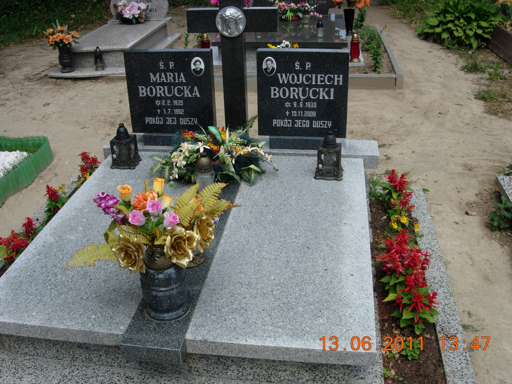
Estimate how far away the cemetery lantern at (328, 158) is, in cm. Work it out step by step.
Opposite edges: (331, 130), (327, 180)
Physical span ≈ 26.3 cm
Apparent span = √((331 − 327)² + (180 − 130)²) = 50 px
Focal length ≈ 560 px
Depth = focal length × physical span / apparent span = 560 × 26.3 / 50 = 294.6 cm
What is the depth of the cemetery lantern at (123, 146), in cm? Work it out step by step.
Opposite edges: (122, 123), (122, 169)
Physical span ≈ 25.9 cm
Apparent span = 169 − 123 = 46 px
Depth = focal length × physical span / apparent span = 560 × 25.9 / 46 = 315.3 cm
